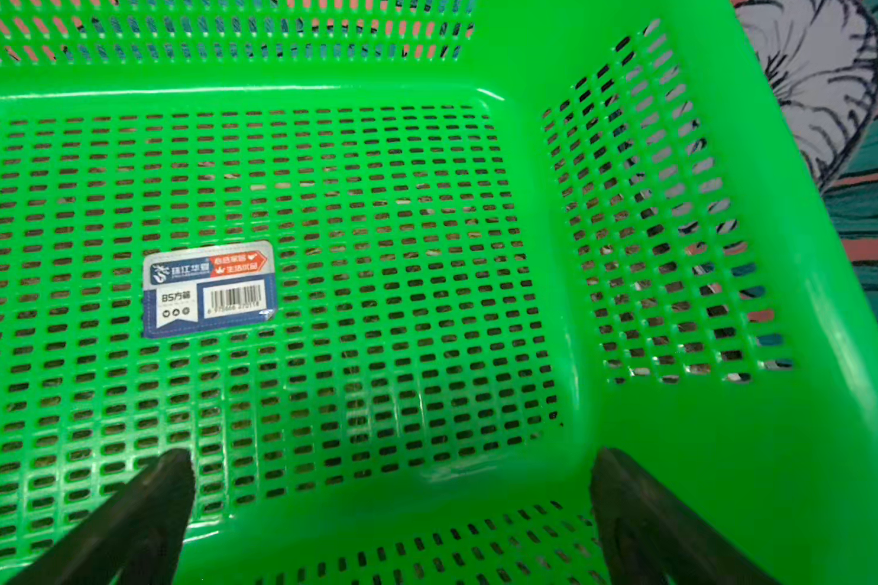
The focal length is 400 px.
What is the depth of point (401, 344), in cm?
21.7
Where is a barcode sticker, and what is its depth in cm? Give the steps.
Location: (207, 288)
Endpoints: (202, 248), (213, 330)
Span in the image = sqrt((213 - 202)**2 + (330 - 248)**2) = 83 px
Actual span ~ 4.0 cm
Distance = focal length * actual span / span in the image = 400 * 4.0 / 83 = 19.3 cm
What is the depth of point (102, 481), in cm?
17.2
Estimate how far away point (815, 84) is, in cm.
24.4
